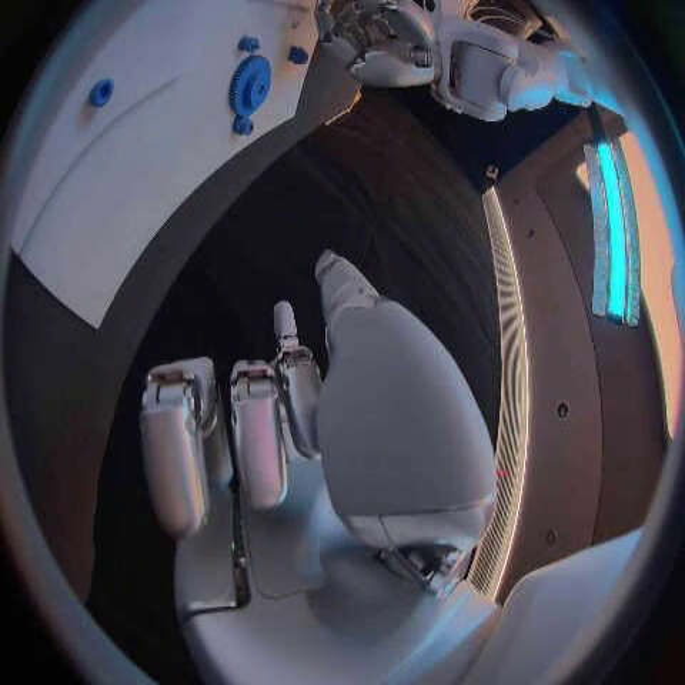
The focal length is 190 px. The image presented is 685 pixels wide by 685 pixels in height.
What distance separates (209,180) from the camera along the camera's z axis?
0.583ft

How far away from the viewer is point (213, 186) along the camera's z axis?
0.634 ft

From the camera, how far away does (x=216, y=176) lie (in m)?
0.19
